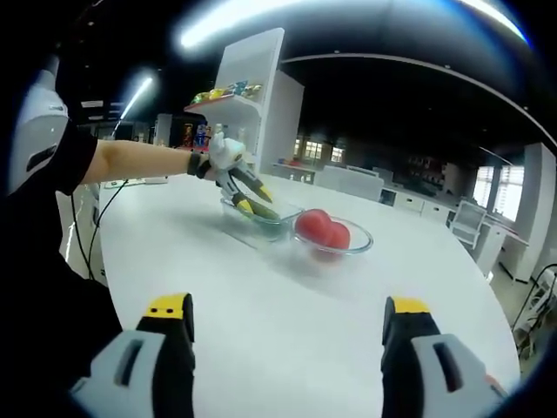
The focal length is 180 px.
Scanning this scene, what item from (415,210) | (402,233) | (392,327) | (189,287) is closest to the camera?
(392,327)

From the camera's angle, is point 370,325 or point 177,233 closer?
point 370,325

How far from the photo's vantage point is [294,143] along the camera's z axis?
12.424 ft

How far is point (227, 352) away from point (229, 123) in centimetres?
154.3

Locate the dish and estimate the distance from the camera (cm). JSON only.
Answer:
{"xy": [261, 228], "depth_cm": 39.3}

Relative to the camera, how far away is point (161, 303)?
3.04 inches

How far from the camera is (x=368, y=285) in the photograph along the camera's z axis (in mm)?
285

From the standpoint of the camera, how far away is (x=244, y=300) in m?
0.22

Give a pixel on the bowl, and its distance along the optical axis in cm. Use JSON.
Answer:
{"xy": [352, 244], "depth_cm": 36.4}

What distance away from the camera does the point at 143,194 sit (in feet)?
1.83

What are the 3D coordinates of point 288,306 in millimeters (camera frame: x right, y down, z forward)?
(0, 133, 226)

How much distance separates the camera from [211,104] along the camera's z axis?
1.12 meters

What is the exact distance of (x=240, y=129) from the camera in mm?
1258

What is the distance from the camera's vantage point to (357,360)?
143 millimetres

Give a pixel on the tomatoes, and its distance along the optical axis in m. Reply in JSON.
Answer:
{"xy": [322, 228], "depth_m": 0.292}

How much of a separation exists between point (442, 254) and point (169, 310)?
0.67m

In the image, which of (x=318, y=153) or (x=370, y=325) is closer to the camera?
(x=370, y=325)

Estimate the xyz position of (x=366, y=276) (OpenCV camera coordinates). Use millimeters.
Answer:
(149, 128, 310)

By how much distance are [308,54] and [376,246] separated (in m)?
3.32

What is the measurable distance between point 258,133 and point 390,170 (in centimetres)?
313.2
